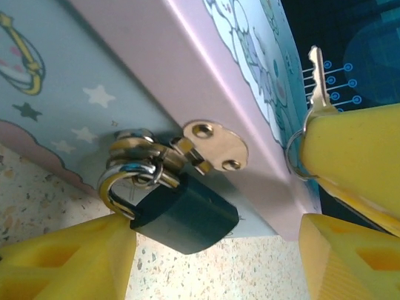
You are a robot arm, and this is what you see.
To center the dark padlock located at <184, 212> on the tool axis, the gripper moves 0.9 cm to the left and 1.3 cm up.
